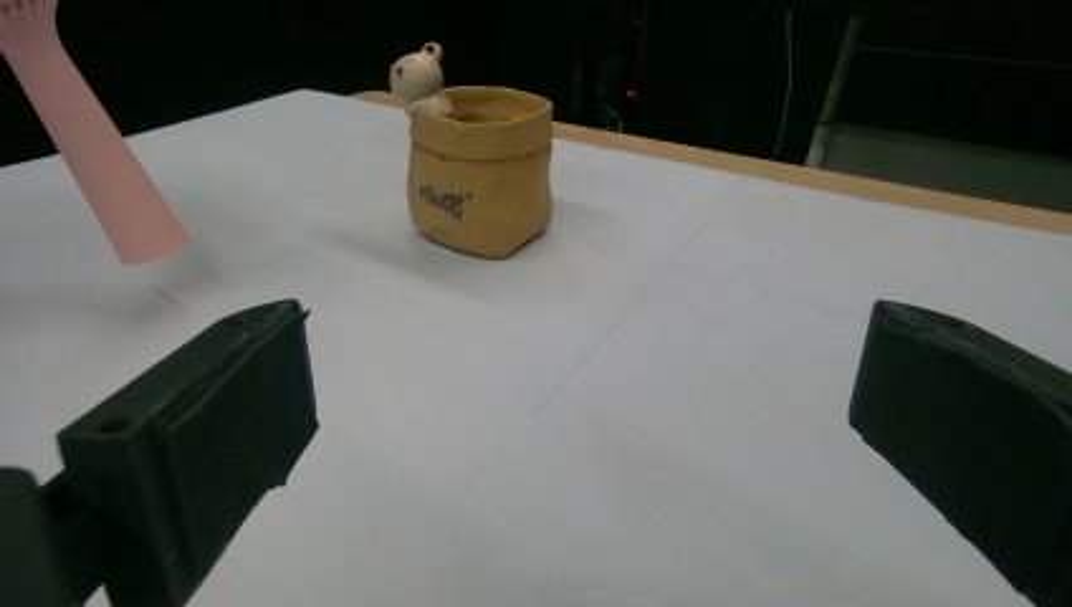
Suppose the robot is aiming for the tan sack-shaped cup but is positioned above the pink handle by mistake. To fix this, should it move left or right?
a) right b) left
Answer:
a) right
If the pink handle were shoved to the left across the picture, would it head toward the edge or the middle?
a) the middle b) the edge
Answer:
b) the edge
